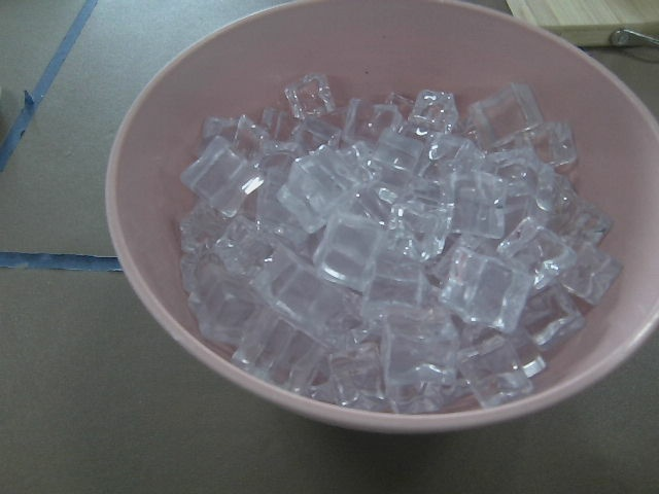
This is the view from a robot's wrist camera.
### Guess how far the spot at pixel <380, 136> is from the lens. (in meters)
Depth: 0.229 meters.

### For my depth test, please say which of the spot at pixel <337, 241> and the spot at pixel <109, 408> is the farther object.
I'd go with the spot at pixel <109, 408>.

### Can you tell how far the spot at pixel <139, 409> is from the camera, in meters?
Its depth is about 0.218 meters.

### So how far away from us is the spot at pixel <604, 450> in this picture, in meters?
The camera is 0.209 meters from the spot at pixel <604, 450>.

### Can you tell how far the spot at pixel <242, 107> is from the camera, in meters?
Roughly 0.235 meters from the viewpoint.

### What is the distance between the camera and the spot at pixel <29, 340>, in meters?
0.237 meters or so.

